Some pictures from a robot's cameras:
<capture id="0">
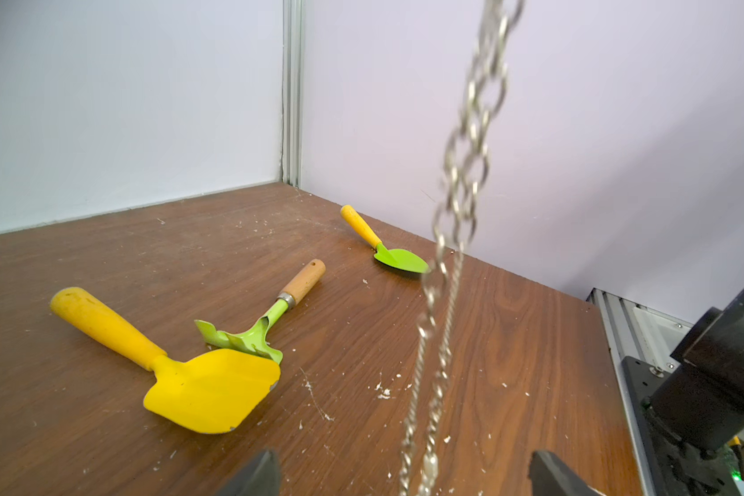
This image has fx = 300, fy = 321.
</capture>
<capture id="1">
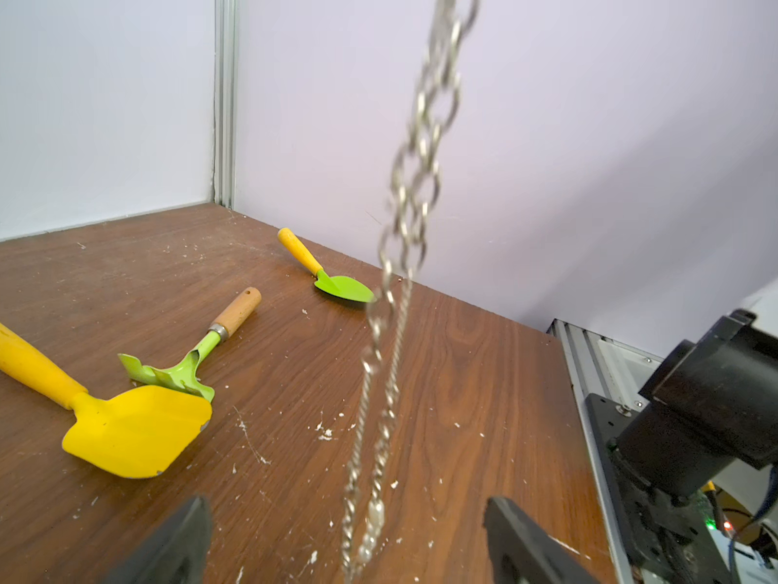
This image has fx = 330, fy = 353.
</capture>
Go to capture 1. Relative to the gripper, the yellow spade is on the left.
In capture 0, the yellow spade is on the left.
